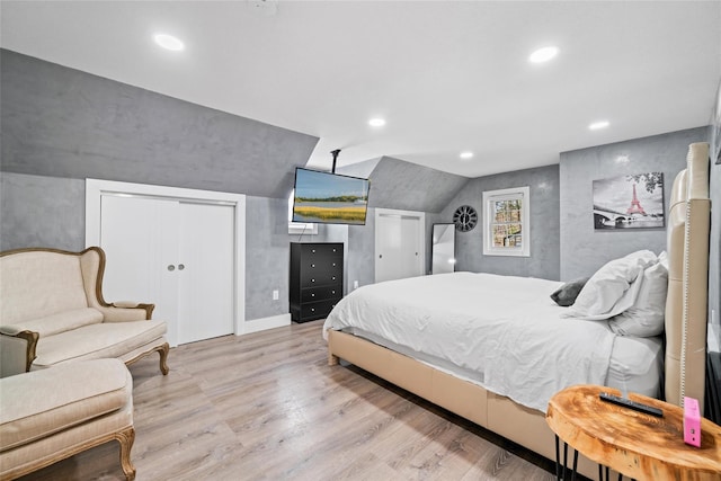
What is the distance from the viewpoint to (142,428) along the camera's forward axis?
2061 millimetres

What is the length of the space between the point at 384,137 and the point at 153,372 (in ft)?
11.5

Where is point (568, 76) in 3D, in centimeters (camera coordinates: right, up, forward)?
(156, 123, 229)

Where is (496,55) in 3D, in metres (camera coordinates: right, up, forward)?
(0.90, 1.23, 2.03)

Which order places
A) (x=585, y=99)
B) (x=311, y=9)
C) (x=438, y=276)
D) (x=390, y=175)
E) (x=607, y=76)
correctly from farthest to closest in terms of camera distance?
(x=390, y=175) → (x=438, y=276) → (x=585, y=99) → (x=607, y=76) → (x=311, y=9)

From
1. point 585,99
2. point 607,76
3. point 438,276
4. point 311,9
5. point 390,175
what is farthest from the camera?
point 390,175

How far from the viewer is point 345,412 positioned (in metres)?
2.24

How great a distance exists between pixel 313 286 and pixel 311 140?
215cm

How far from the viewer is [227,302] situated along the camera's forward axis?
4102 millimetres

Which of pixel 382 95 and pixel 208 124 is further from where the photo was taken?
pixel 208 124

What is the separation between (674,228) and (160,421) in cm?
316

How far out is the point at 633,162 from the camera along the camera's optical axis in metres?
3.71

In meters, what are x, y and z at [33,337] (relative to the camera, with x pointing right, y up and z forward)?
(-2.04, -0.60, 1.90)

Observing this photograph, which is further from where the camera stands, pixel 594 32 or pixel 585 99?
pixel 585 99

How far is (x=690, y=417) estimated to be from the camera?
3.07 feet

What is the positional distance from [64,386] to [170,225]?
2.40 meters

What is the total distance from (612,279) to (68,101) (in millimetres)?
4044

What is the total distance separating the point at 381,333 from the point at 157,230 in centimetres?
285

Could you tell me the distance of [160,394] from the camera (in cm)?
251

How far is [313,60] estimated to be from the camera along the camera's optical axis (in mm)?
2102

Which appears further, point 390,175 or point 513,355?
point 390,175

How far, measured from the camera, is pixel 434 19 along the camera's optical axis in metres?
1.69

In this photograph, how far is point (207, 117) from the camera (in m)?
3.04
